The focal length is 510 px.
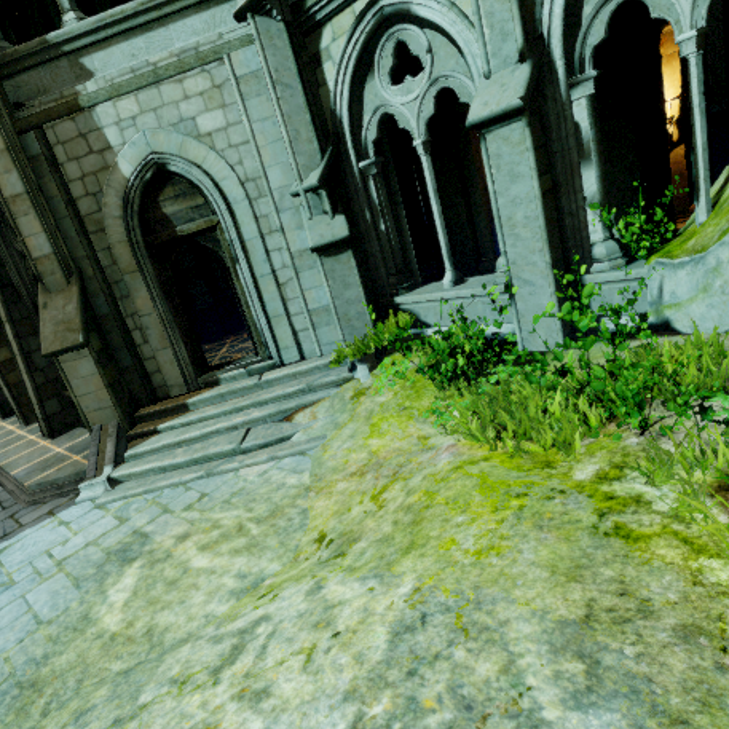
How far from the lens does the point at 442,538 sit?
378 cm

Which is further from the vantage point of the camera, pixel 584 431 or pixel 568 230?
pixel 568 230

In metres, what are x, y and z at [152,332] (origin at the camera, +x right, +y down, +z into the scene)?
(-3.85, -0.56, 8.88)

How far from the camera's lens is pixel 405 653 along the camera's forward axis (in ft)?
9.21

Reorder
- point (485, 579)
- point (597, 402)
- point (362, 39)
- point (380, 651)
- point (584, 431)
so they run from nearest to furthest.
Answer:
point (380, 651), point (485, 579), point (584, 431), point (597, 402), point (362, 39)

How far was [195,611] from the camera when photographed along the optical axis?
4583 millimetres

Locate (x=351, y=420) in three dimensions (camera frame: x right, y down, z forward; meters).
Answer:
(-0.22, 0.82, 7.40)

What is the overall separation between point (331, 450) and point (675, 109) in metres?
8.82

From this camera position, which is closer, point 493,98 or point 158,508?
point 493,98

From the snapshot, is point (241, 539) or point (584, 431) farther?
point (241, 539)

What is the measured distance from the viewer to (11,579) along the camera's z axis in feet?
19.4

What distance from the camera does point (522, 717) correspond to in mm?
2297

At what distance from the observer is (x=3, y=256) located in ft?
31.7

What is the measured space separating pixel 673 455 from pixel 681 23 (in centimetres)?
432

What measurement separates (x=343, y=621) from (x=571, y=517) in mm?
1668

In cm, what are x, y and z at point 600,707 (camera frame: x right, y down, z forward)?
(101, 150, 229)

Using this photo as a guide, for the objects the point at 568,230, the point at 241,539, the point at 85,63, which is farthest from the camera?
the point at 85,63

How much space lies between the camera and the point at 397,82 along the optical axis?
1058cm

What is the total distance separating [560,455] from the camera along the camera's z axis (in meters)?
4.43

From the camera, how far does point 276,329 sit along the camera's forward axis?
9.04 metres

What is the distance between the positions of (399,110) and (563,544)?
647 cm

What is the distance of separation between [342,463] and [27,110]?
7.58 metres

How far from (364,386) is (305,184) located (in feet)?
10.7
